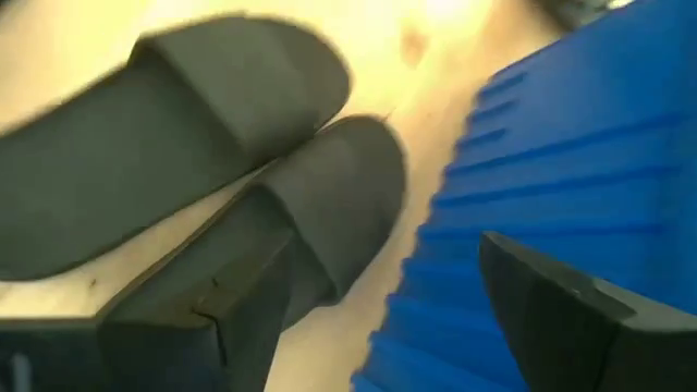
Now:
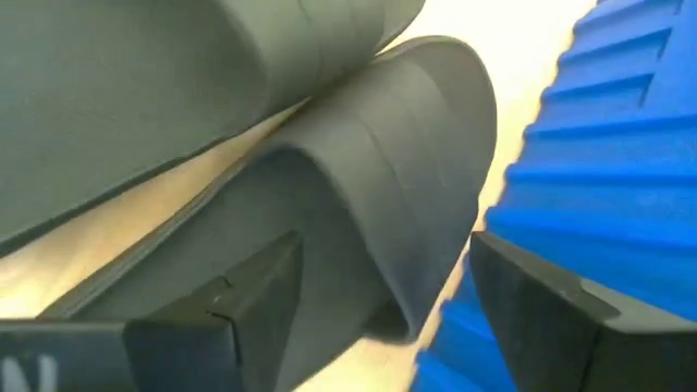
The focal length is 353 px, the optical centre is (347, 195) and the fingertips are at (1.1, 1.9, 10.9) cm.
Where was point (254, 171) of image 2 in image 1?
[241, 203]
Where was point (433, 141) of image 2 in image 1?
[353, 180]
